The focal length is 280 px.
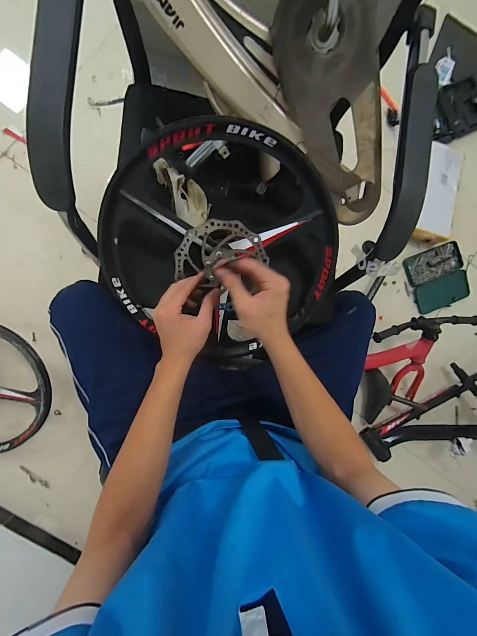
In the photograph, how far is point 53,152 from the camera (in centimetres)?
35.1

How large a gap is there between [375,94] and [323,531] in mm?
603

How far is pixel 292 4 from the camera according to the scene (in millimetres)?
382

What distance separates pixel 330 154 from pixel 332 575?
55.7 centimetres

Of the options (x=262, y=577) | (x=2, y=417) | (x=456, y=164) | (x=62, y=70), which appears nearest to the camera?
(x=262, y=577)

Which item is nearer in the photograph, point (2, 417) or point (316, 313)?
point (316, 313)

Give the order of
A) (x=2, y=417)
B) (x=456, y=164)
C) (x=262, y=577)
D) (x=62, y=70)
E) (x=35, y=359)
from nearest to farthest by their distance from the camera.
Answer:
(x=262, y=577), (x=62, y=70), (x=35, y=359), (x=2, y=417), (x=456, y=164)

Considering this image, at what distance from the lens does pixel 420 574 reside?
0.20m

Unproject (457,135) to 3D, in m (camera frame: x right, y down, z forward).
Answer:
(0.909, -0.754, 1.179)

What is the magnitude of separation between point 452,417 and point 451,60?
57.22 inches

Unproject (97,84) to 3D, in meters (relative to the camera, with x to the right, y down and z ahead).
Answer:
(-0.493, -0.816, 1.022)

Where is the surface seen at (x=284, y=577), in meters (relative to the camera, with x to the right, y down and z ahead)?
(0.039, 0.218, 0.226)

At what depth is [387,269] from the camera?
486mm

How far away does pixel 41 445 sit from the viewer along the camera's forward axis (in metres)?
0.90

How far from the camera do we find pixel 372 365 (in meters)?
1.08

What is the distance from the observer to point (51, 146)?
349mm

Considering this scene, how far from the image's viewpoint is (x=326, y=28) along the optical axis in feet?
1.28

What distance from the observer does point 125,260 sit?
50.8cm

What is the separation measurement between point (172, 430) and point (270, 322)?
211 millimetres

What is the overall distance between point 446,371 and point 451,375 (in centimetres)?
2.4

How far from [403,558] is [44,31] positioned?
0.64 m

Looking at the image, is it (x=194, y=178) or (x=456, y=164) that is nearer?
(x=194, y=178)
